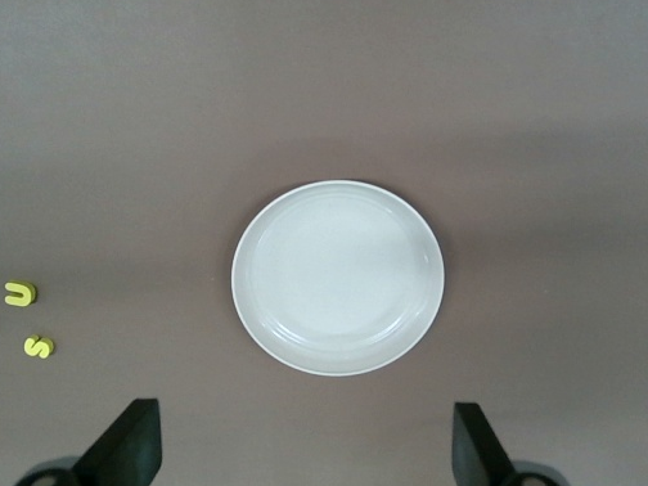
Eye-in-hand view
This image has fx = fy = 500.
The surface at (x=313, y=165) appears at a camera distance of 45.2 centimetres.
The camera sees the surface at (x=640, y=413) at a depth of 53.8 centimetres.
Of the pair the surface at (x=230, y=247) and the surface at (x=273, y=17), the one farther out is the surface at (x=230, y=247).
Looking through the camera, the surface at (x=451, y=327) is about 50.6 centimetres away.
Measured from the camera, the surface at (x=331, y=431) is 54.9 centimetres away.
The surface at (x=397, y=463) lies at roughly 56.3 centimetres from the camera.
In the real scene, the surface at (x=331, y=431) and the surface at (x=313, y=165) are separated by 29.4 centimetres, point to point.
